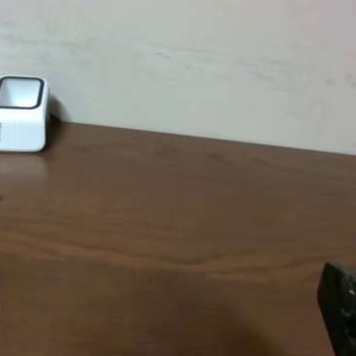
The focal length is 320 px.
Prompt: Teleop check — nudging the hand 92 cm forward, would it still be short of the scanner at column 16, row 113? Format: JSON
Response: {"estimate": false}

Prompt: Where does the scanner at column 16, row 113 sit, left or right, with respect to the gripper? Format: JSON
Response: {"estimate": "left"}

